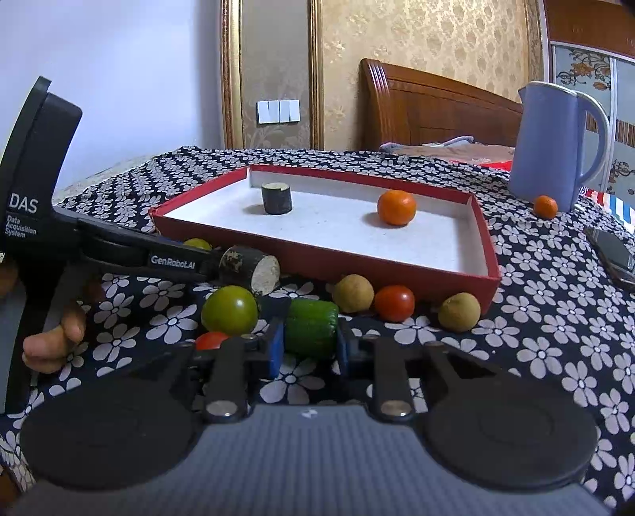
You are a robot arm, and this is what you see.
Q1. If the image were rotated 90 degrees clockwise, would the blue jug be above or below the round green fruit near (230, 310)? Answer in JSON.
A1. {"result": "below"}

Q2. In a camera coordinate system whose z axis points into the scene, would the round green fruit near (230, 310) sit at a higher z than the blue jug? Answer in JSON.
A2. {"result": "no"}

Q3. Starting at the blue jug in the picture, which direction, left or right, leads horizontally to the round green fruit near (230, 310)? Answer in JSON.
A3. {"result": "left"}

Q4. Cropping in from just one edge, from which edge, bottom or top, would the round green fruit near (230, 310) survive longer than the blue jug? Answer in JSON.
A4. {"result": "top"}

